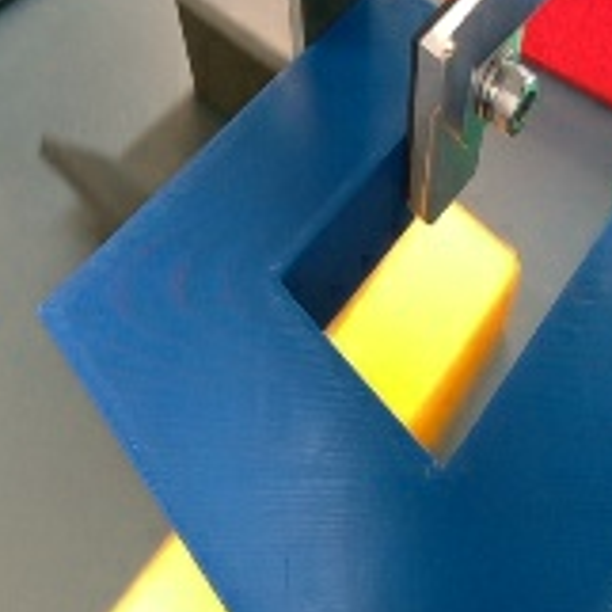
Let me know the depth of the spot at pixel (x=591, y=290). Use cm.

It's 11.9 cm away.

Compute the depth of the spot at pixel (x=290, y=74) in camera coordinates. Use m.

0.150 m, roughly.

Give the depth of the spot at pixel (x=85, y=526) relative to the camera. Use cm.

The spot at pixel (x=85, y=526) sits about 22.1 cm away.

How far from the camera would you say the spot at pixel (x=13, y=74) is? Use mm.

Somewhere near 341 mm.

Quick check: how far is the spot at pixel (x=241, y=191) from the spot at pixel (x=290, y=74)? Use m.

Somewhere around 0.030 m.

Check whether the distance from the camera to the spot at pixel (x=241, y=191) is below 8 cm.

No.

